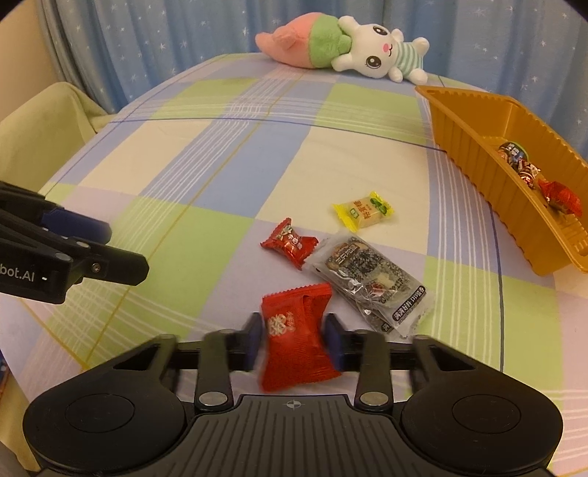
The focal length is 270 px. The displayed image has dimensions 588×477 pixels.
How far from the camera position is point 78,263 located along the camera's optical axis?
0.10 metres

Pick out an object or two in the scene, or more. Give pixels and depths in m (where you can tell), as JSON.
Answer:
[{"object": "large red snack packet", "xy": [298, 338], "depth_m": 0.144}, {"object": "yellow candy", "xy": [364, 211], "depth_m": 0.217}, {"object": "pink carrot", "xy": [297, 42], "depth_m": 0.404}, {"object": "clear grey packet", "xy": [371, 283]}, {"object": "orange tray", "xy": [478, 165], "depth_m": 0.219}, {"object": "pale green cushion", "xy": [48, 110]}]

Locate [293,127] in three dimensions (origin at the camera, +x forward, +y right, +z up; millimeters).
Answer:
(325, 0, 161)

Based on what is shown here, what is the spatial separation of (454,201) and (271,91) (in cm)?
33.8

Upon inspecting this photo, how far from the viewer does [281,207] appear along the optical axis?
0.790ft

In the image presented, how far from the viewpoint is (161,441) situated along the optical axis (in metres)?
0.04

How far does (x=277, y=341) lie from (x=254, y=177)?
177 millimetres

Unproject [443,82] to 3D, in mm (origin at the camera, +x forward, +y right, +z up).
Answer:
(469, 344, 394)

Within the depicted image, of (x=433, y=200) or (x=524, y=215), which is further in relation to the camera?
(x=433, y=200)

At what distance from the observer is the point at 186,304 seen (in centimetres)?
18.8

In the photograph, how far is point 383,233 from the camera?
0.22 m

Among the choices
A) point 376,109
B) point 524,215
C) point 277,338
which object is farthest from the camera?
point 376,109

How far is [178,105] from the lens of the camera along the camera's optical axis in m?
0.41

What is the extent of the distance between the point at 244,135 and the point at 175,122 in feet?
0.47

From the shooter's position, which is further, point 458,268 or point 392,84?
point 392,84

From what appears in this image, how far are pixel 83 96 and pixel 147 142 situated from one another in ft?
3.58

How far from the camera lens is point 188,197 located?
0.26m

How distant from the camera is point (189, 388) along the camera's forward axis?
0.14 metres
